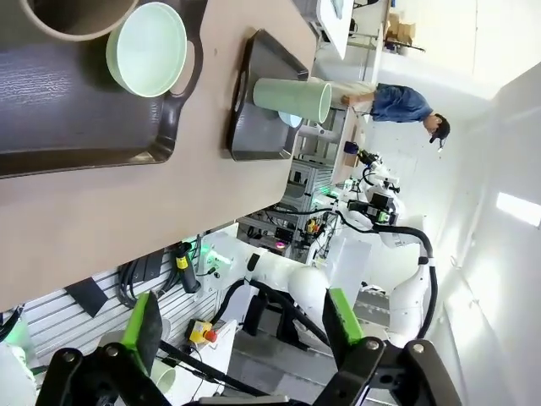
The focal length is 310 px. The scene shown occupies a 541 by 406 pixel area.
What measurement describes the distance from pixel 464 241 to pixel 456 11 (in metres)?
3.38

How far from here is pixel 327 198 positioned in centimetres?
269.1

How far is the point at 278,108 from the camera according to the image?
643 millimetres

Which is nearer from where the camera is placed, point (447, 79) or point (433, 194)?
point (447, 79)

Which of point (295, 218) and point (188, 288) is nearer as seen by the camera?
point (188, 288)

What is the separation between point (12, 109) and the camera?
21.3cm

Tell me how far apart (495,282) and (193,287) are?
2.89m

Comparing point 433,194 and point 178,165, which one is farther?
point 433,194

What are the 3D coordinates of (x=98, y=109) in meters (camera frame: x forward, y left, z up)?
(0.316, 0.198, 0.119)

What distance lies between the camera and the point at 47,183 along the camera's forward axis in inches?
11.21

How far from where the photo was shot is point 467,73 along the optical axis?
3.10 m

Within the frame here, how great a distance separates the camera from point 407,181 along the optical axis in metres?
4.46

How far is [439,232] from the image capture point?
4.35 meters

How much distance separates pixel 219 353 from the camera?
46.87 inches

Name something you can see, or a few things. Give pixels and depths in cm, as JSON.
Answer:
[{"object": "mint bowl", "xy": [148, 47], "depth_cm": 31.4}]

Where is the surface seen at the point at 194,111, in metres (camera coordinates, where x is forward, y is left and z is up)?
(0.499, 0.119, 0.169)

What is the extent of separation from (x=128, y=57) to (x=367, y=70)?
365.2 cm

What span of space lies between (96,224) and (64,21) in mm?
268
